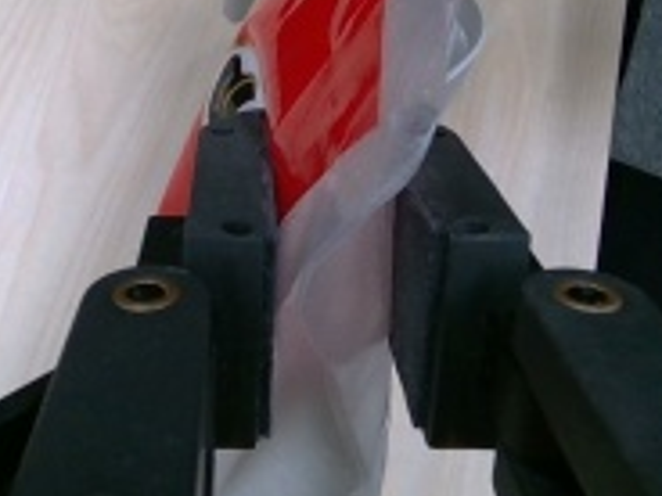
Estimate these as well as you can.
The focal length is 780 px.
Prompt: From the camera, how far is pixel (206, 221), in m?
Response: Somewhere near 0.088 m.

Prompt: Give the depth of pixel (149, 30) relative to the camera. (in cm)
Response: Approximately 38.3 cm.

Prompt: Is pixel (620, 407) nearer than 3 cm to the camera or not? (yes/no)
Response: No.

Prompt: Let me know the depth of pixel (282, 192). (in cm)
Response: About 10.6 cm.

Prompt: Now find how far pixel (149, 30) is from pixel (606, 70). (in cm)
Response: Looks like 23.7 cm.

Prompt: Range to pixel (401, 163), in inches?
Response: Roughly 3.8 in from the viewpoint.

